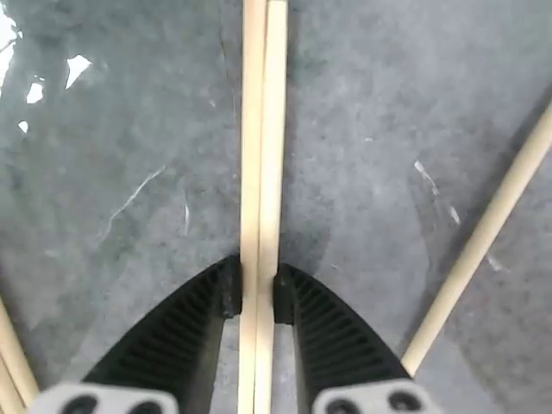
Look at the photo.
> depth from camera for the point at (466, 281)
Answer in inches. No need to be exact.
roughly 5in
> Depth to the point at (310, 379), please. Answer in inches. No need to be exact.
roughly 3in
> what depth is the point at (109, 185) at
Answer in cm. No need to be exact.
roughly 11cm
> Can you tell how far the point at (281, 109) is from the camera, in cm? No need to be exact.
roughly 10cm
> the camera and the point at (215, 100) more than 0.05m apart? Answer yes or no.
yes
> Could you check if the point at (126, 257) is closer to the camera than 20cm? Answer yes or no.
yes
